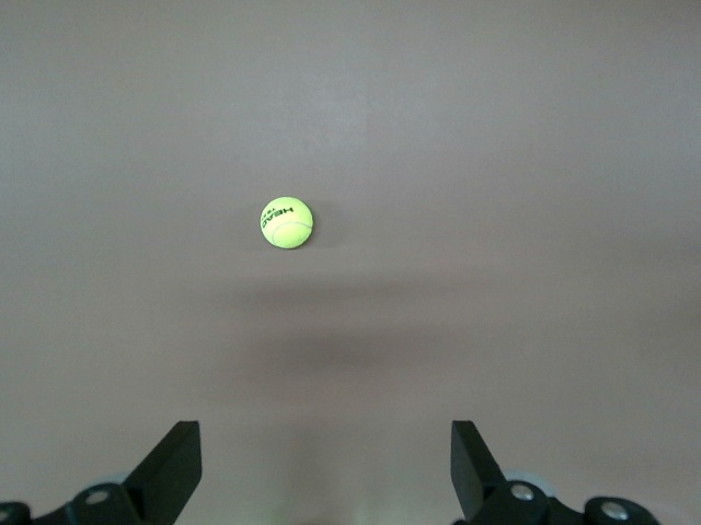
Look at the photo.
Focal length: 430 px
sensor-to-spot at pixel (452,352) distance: 0.62 metres
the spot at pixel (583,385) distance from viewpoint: 0.63 metres
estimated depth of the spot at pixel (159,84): 0.55 metres
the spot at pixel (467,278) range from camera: 0.60 metres
